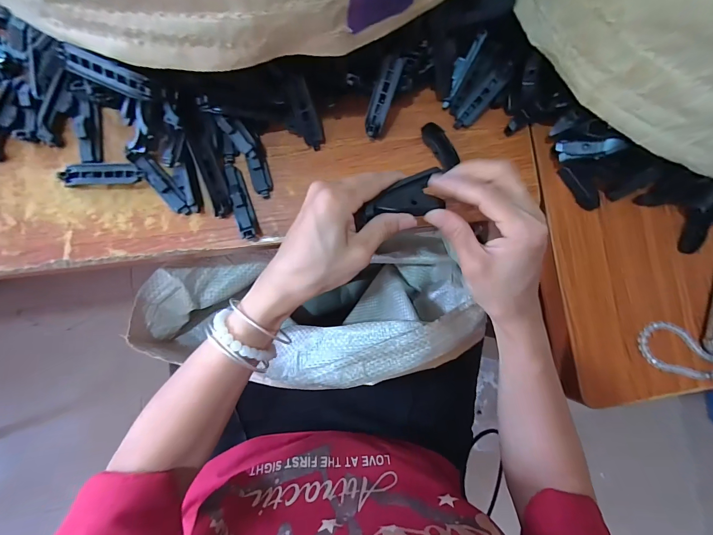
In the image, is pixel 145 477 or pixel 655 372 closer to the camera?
pixel 145 477

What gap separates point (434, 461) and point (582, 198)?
1.081ft

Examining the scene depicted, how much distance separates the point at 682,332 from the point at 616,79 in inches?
10.36

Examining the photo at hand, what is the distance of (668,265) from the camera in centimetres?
34.8

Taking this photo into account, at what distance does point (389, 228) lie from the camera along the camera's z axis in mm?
245

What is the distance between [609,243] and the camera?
0.344 meters

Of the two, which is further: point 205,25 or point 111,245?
point 111,245

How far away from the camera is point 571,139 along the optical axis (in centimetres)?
33.0

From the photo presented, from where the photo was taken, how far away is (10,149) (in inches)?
11.63

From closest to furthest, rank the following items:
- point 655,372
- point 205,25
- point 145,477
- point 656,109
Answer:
point 205,25 → point 145,477 → point 656,109 → point 655,372

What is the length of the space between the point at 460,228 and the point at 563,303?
178 millimetres

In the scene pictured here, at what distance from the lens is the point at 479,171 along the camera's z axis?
23.4cm

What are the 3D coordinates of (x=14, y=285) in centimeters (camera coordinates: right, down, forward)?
(-90.4, 4.9, 86.7)

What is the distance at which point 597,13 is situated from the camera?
24.4 centimetres

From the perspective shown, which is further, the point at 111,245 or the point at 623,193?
the point at 623,193

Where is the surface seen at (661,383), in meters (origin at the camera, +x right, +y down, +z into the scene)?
(0.308, 0.117, 0.332)

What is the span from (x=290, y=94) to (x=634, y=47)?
268mm

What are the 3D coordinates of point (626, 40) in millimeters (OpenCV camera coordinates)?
(199, -168, 242)

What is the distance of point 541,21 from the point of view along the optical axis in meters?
0.278

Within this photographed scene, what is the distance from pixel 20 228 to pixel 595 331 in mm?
553

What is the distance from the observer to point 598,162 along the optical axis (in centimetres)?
32.1

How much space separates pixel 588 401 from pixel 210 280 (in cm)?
43.3

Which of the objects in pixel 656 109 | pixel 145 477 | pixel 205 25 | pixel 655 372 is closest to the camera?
pixel 205 25
